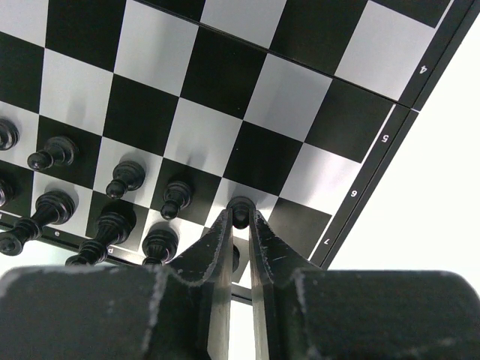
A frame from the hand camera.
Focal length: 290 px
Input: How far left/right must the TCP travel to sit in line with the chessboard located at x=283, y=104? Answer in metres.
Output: right 0.020 m
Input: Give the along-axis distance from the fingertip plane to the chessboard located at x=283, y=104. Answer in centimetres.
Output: about 3.1 cm
